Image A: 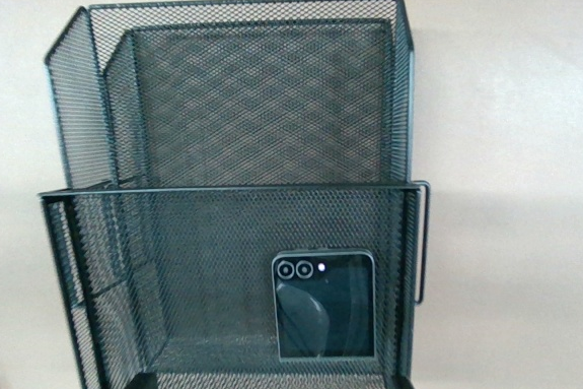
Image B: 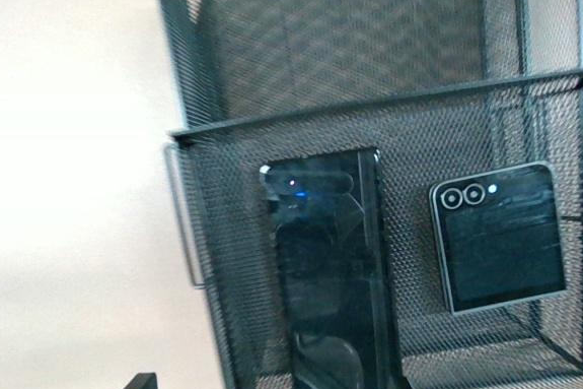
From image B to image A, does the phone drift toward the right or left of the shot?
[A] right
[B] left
B
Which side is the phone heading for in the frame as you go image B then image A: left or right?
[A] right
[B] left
B
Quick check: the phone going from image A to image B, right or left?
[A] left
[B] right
B
